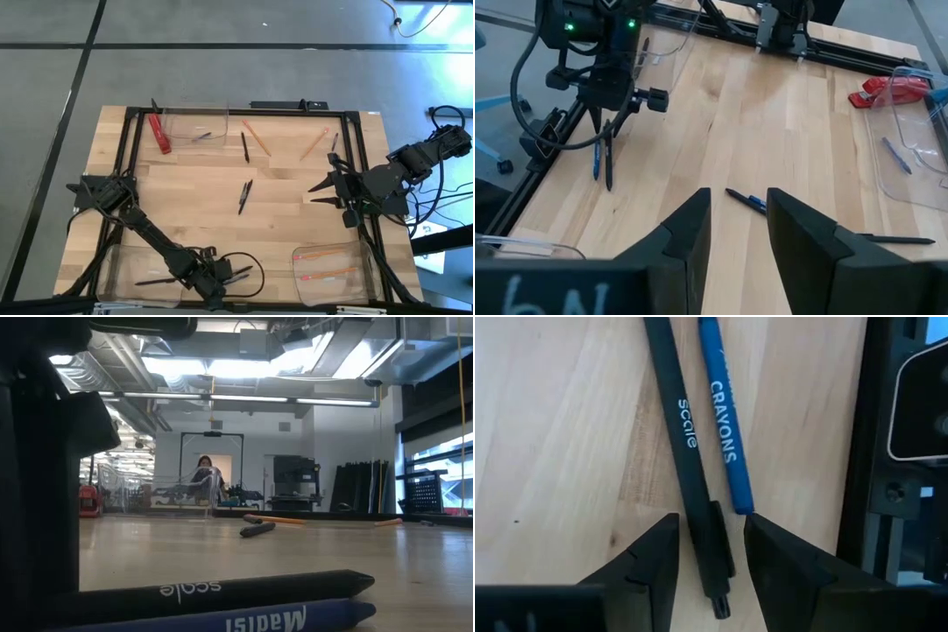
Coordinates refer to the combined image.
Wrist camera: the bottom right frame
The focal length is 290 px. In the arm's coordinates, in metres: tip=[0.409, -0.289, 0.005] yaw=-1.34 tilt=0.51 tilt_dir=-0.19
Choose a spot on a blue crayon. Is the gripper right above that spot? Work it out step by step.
Blue crayon: pixel (725, 421)
Going straight down, the gripper lands at: (710, 529)
Offset right in the image ≈ 0.005 m
Offset up in the image ≈ 0.041 m
Image right, in the arm's axes = (cos(yaw), sin(yaw)) = (cos(-1.34), sin(-1.34)) = (0.229, -0.973)
Image up, in the arm's axes = (-sin(yaw), cos(yaw)) = (0.973, 0.229)
Move = offset right * image right + offset up * image up = 0.005 * (0.229, -0.973) + 0.041 * (0.973, 0.229) = (0.041, 0.005) m
Goal = tip + move = (0.409, -0.289) + (0.041, 0.005) = (0.450, -0.284) m
Distance to move = sqrt(0.041^2 + 0.005^2) = 0.041 m
Lined up (within 0.02 m)? 0.041 >= 0.02, so no
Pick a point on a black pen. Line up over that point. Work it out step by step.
Black pen: pixel (689, 457)
Going straight down, the gripper lands at: (710, 529)
Offset right in the image ≈ -0.009 m
Offset up in the image ≈ 0.027 m
Image right, in the arm's axes = (cos(yaw), sin(yaw)) = (cos(-1.34), sin(-1.34)) = (0.229, -0.973)
Image up, in the arm's axes = (-sin(yaw), cos(yaw)) = (0.973, 0.229)
Move = offset right * image right + offset up * image up = -0.009 * (0.229, -0.973) + 0.027 * (0.973, 0.229) = (0.024, 0.015) m
Goal = tip + move = (0.409, -0.289) + (0.024, 0.015) = (0.433, -0.274) m
Distance to move = sqrt(0.024^2 + 0.015^2) = 0.028 m
Already lined up (within 0.02 m)? 0.028 >= 0.02, so no
